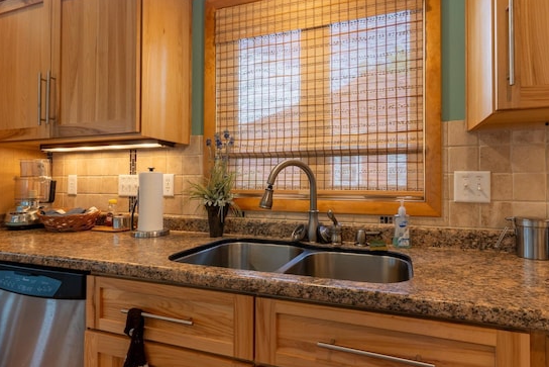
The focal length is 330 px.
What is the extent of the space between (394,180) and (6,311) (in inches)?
59.3

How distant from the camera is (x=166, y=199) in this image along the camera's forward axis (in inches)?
67.2

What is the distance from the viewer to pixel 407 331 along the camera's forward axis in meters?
0.69

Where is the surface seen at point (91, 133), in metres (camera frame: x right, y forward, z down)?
(-0.80, 1.47, -0.22)

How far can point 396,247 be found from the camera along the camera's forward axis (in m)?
1.21

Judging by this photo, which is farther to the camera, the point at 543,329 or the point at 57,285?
the point at 57,285

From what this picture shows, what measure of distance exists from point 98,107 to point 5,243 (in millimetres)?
643

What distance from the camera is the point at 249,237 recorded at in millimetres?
1477

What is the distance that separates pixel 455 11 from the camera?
1.23m

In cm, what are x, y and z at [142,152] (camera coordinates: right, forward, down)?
(-69, 175, -16)

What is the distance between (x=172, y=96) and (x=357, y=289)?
1.24 metres

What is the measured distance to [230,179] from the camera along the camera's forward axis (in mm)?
1475

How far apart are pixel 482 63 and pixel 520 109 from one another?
219mm

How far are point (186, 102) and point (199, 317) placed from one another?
1.09 m

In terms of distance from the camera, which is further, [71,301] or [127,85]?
[127,85]

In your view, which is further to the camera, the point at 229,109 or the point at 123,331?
the point at 229,109

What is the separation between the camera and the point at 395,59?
1.31 m

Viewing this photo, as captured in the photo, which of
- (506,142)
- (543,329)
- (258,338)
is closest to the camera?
(543,329)

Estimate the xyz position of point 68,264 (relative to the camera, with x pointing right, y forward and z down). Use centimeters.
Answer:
(-65, 106, 25)

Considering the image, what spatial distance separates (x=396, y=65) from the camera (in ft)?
4.30

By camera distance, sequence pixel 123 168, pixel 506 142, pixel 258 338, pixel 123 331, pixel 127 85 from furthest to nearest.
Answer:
pixel 123 168 → pixel 127 85 → pixel 506 142 → pixel 123 331 → pixel 258 338

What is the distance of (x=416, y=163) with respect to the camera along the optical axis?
1.29 meters

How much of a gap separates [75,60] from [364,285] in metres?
1.56
